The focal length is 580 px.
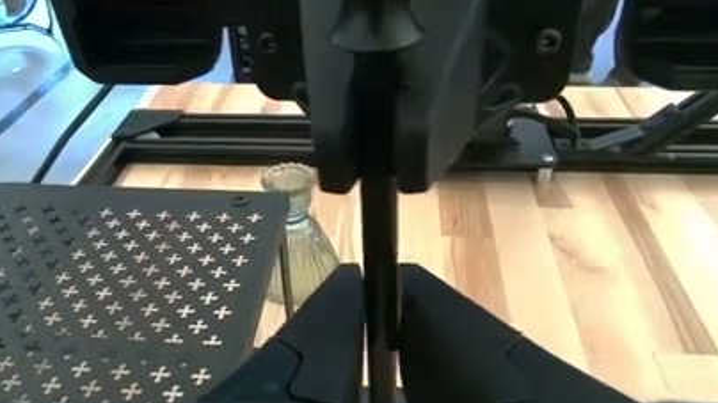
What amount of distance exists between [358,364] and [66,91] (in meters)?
3.013

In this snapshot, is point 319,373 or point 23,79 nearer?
point 319,373

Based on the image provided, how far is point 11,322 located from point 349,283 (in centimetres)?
21.0

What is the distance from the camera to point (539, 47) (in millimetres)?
134

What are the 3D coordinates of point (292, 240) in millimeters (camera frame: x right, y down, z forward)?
(-50, 29, 424)

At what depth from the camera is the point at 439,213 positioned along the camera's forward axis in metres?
0.525

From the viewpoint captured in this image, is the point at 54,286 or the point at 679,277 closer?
the point at 54,286

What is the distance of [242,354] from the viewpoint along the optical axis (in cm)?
22.7

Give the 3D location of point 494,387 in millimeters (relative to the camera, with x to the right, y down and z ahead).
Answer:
(15, 20, 63)

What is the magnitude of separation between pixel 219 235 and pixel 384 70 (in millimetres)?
221

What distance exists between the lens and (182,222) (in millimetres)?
293

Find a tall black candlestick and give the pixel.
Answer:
[374,295]

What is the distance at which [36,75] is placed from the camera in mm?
2848

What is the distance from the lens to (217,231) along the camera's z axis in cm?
28.6

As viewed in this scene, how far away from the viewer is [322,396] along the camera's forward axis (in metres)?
0.060

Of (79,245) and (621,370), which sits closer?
(79,245)

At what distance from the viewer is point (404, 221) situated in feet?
1.694

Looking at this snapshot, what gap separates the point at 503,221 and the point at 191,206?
0.303m
